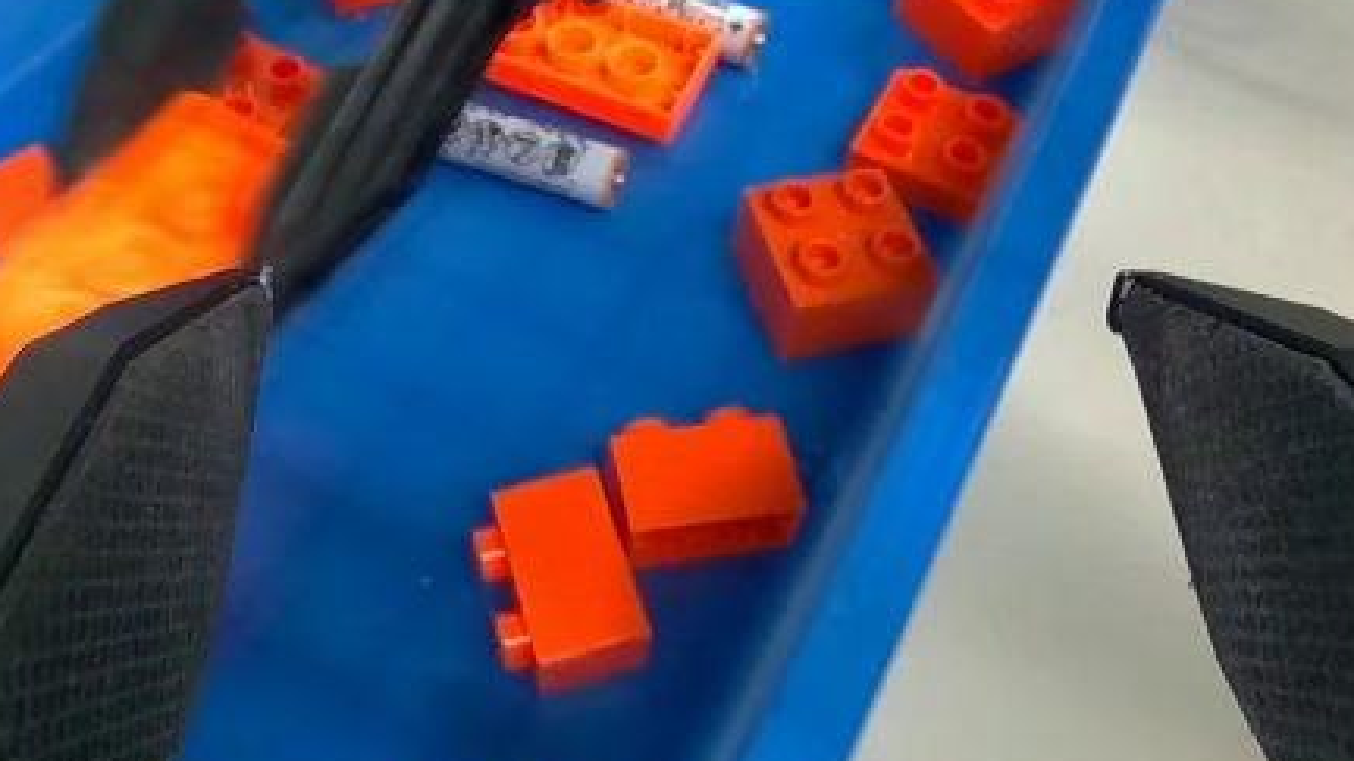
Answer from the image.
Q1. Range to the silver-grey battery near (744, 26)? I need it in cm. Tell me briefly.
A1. Along the camera's viewing axis, the silver-grey battery near (744, 26) is 27.7 centimeters out.

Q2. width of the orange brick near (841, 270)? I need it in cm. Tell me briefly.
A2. The real width of the orange brick near (841, 270) is roughly 3.3 centimeters.

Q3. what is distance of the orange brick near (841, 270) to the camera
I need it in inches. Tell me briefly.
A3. The depth of the orange brick near (841, 270) is 8.7 inches.

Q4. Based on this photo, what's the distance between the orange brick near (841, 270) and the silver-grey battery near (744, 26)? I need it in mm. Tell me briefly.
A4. Straight-line distance, the orange brick near (841, 270) to the silver-grey battery near (744, 26): 77 millimeters.

